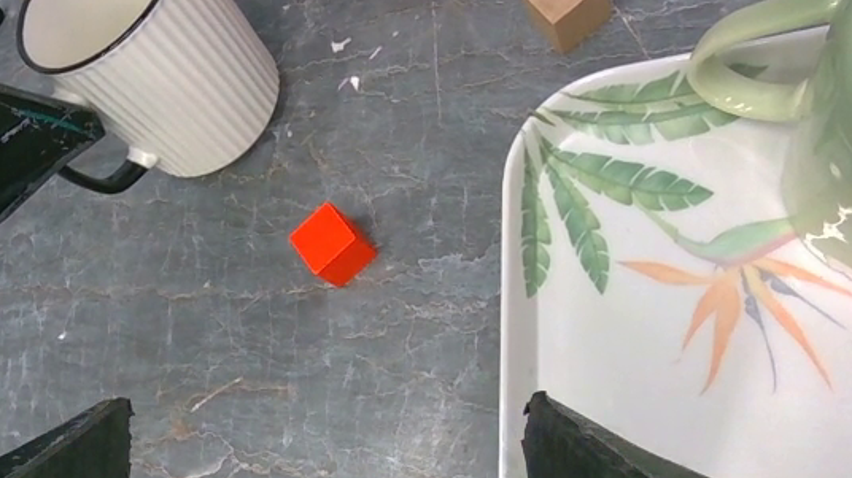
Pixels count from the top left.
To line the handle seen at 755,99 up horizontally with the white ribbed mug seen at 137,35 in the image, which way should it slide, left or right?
Left.
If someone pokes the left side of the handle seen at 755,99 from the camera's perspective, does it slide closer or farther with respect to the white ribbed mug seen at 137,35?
Farther.
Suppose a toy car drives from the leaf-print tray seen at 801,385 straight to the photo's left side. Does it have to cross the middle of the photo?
Yes.
